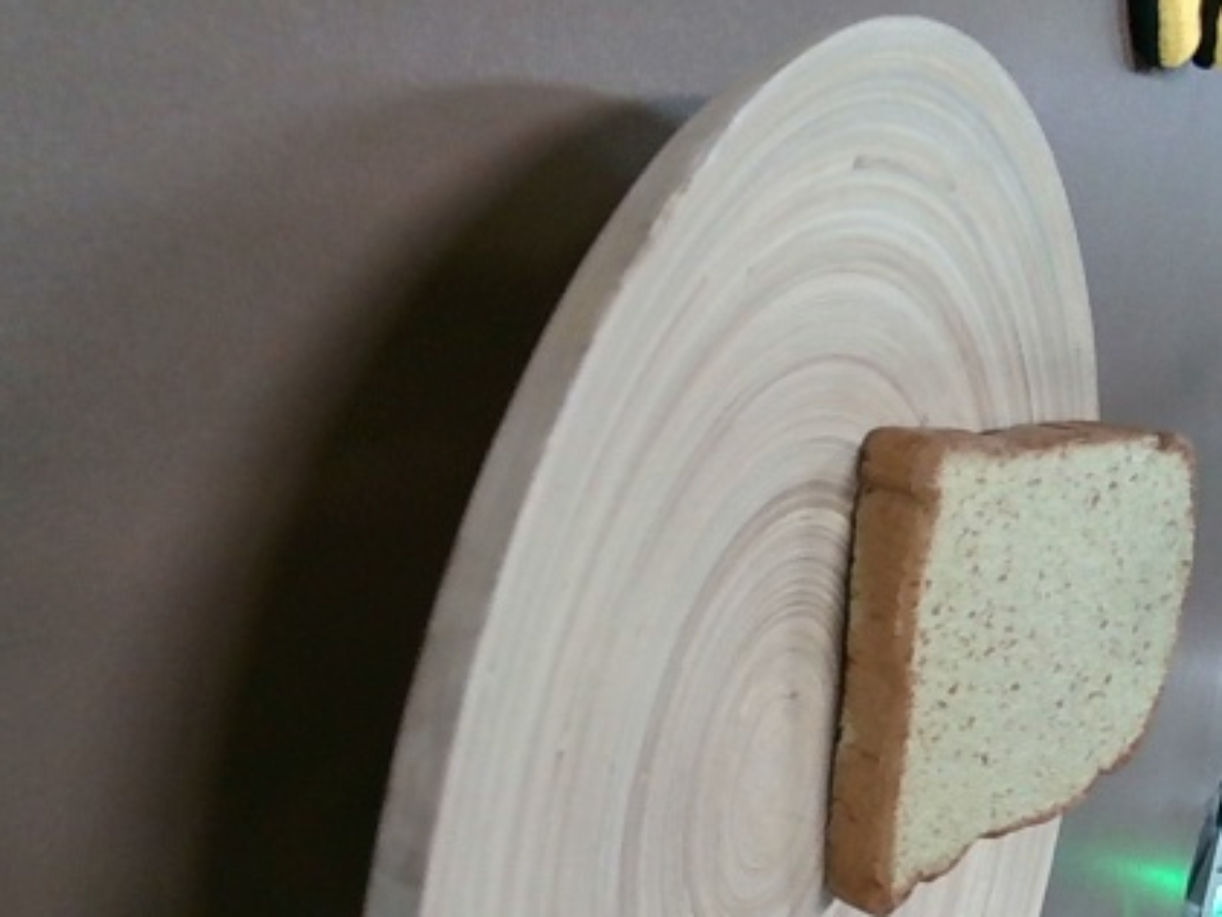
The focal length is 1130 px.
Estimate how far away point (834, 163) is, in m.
0.181
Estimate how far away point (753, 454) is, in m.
0.202
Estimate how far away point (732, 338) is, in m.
0.176
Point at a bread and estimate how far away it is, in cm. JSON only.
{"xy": [1023, 561], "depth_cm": 27.1}
